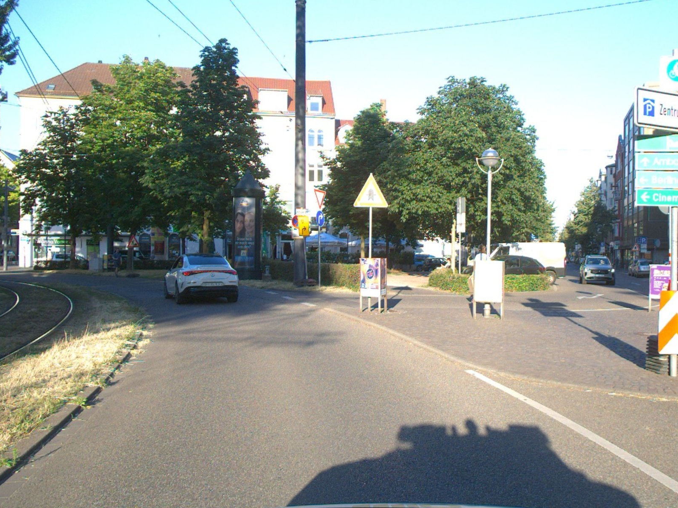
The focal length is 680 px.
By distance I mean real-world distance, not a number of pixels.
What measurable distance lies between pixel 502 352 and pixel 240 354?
160 inches

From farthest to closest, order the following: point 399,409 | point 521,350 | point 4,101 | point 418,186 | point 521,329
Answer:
point 4,101 → point 418,186 → point 521,329 → point 521,350 → point 399,409

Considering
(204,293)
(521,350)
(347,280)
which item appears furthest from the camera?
(347,280)

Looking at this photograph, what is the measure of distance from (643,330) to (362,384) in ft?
29.1

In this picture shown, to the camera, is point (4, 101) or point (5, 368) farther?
point (4, 101)

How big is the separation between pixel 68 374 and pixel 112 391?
3.49ft

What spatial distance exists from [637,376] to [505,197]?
24.3 metres

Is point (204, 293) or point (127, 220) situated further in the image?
point (127, 220)

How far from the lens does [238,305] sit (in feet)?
68.2

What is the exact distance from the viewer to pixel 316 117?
76.2 meters

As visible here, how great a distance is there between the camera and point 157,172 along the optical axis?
1496 inches

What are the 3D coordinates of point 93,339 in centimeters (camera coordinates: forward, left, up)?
(1212, 427, -142)

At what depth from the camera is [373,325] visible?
14.2 meters

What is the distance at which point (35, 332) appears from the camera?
46.1 ft

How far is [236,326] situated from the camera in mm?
14873

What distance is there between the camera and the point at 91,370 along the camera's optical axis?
29.3 ft

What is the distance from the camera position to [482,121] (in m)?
31.6

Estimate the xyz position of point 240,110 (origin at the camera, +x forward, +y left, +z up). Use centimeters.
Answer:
(3906, 556, 777)

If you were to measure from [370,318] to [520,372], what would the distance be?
7.29 meters

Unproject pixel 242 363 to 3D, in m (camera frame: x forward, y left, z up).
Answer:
(9.94, 1.39, -1.51)

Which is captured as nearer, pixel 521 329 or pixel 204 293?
pixel 521 329

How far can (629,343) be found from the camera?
464 inches

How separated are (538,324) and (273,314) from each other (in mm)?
6694
